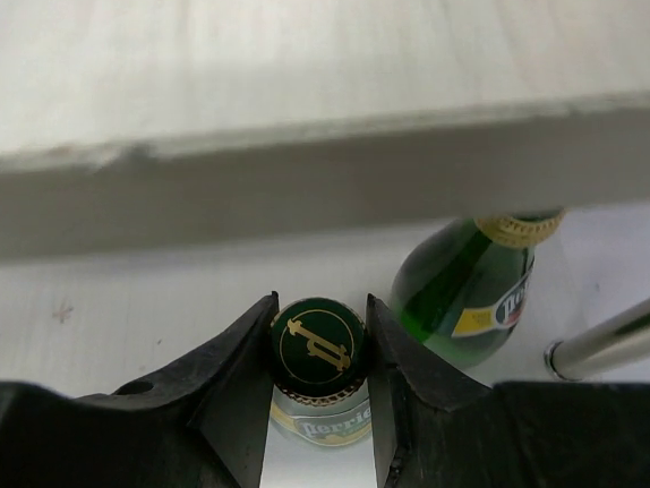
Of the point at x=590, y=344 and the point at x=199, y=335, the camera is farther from the point at x=199, y=335.
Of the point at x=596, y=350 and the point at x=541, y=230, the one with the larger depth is the point at x=596, y=350.
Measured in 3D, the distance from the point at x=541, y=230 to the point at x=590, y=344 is 15 cm.
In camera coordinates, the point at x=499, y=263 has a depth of 16 cm.
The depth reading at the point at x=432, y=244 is 20 cm.
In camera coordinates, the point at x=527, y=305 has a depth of 30 cm.
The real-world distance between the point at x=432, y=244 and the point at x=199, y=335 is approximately 19 cm.
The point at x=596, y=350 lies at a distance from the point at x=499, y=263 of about 12 cm.
